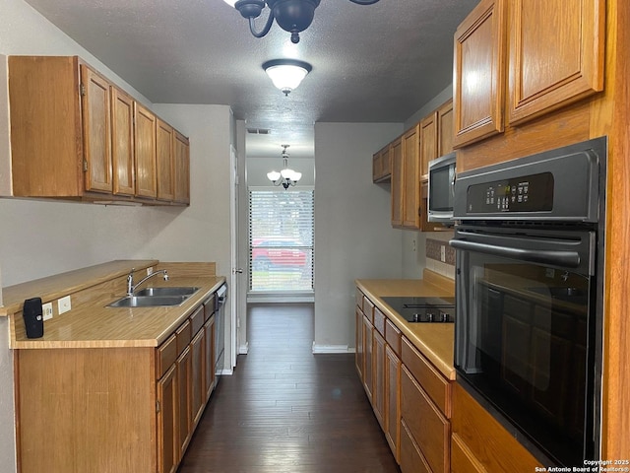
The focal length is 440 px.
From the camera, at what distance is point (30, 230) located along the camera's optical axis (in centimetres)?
240

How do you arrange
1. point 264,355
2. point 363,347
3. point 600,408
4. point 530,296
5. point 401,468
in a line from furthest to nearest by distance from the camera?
point 264,355 → point 363,347 → point 401,468 → point 530,296 → point 600,408

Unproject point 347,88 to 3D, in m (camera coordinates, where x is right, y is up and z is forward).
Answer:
(0.27, 1.21, 3.61)

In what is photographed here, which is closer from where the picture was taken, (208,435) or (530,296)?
(530,296)

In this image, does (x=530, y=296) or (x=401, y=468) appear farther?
(x=401, y=468)

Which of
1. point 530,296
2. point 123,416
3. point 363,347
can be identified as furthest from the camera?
point 363,347

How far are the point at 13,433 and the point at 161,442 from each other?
0.66 meters

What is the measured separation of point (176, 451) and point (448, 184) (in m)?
2.08

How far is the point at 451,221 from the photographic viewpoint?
7.43ft

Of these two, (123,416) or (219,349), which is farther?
(219,349)

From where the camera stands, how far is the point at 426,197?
2.92m

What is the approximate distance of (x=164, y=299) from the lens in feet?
11.3

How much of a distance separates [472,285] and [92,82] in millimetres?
2044

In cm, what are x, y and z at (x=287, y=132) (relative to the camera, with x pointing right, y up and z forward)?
(-34, 132, 562)

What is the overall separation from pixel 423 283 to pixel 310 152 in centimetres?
394

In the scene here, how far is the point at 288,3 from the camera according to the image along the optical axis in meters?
1.56

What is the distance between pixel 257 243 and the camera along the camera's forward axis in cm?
806

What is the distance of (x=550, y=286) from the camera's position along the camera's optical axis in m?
1.02

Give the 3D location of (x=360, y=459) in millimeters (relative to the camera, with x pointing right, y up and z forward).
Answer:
(290, -1411, 2791)

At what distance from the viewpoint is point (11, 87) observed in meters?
2.09

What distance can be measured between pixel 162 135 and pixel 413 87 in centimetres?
203

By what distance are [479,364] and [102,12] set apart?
2.45 meters

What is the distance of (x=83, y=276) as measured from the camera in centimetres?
284
